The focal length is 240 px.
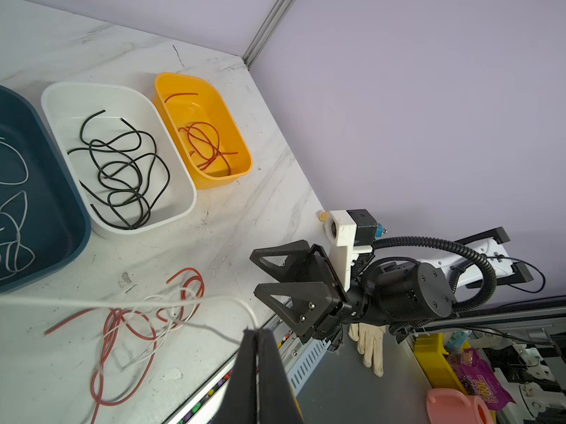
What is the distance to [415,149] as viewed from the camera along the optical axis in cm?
67.1

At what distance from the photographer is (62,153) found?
0.284 meters

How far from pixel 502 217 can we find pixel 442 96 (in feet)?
0.983

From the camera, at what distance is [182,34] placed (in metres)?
0.650

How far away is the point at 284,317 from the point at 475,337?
3.913 feet

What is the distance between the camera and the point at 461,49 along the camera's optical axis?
0.570m

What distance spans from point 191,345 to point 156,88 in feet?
1.425

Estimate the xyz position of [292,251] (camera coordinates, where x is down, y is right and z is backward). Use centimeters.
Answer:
(4.8, 1.0, -31.7)

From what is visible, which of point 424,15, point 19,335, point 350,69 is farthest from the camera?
point 350,69

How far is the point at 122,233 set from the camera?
300 millimetres

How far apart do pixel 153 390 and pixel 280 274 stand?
0.745 feet

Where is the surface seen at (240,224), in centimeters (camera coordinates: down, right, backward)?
(2.7, -9.9, -52.8)

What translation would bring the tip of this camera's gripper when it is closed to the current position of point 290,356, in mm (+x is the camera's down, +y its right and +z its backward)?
(220, 23, -389)

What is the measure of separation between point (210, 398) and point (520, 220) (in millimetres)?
727

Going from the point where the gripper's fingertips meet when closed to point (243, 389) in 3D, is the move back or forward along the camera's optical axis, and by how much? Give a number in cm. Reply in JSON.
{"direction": "back", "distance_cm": 3.0}

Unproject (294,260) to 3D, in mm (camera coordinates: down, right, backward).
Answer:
(61, 14, -330)

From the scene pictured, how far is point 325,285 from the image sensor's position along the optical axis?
0.911ft

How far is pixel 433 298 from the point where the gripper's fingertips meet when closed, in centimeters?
26.3

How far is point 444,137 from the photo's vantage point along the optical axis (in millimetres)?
630

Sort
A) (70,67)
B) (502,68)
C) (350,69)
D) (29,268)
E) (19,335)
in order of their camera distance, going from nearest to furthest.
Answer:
(19,335) → (29,268) → (70,67) → (502,68) → (350,69)

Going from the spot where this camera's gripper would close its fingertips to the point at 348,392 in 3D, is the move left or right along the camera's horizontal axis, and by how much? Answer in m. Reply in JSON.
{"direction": "right", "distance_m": 0.152}

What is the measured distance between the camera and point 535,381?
1017 mm

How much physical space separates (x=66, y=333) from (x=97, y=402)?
0.086m

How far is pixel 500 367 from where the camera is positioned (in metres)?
1.098

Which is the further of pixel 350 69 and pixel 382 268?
pixel 350 69

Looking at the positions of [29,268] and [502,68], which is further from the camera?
[502,68]
